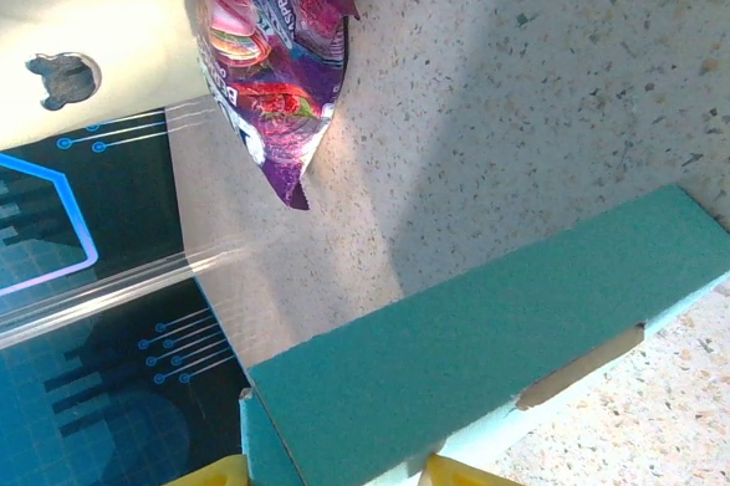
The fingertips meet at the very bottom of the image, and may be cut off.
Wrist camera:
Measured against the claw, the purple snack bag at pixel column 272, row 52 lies left.
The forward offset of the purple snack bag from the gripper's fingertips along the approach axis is 21.1 cm.
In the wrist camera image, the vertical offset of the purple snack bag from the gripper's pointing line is 7.8 cm up.
